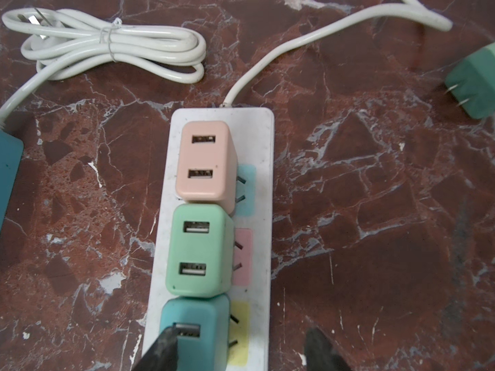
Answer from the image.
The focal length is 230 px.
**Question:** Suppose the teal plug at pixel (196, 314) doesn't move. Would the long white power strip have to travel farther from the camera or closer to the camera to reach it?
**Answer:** closer

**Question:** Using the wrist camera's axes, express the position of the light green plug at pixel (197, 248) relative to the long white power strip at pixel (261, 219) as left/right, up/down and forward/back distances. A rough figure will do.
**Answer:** 1 in left, 0 in down and 2 in back

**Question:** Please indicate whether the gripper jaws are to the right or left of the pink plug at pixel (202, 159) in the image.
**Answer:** right

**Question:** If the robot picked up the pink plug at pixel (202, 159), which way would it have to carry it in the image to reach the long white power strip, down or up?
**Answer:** down

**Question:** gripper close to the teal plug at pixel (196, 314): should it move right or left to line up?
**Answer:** left

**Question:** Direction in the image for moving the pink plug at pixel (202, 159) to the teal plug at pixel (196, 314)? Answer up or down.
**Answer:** down

